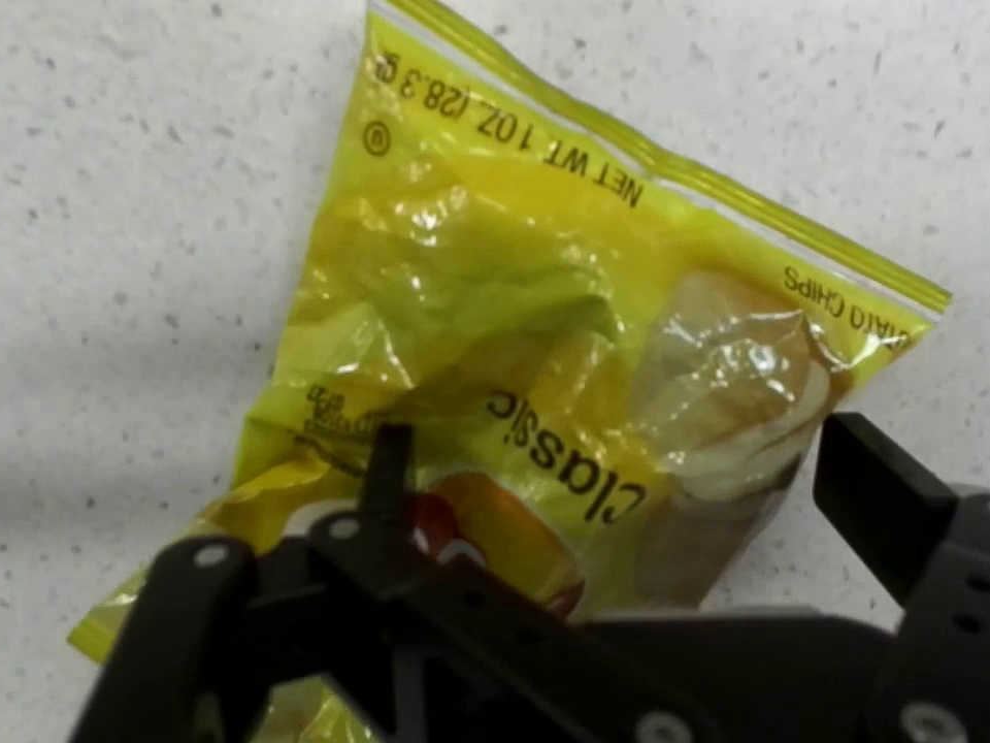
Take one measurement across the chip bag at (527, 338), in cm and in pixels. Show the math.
True size: about 10.4 cm
Endpoints: (305, 263), (811, 434)
Size in the image = sqrt((811 - 305)^2 + (434 - 263)^2) = 534 px
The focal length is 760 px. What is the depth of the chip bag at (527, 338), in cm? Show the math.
Depth = focal length * true size / size in the image = 760 * 10.4 / 534 = 14.8 cm
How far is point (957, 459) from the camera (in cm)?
17.8
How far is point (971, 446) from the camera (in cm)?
17.7
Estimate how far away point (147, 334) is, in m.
0.169
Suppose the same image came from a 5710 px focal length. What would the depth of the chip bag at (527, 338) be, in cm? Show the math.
Depth = focal length * true size / size in the image = 5710 * 10.4 / 534 = 111.2 cm
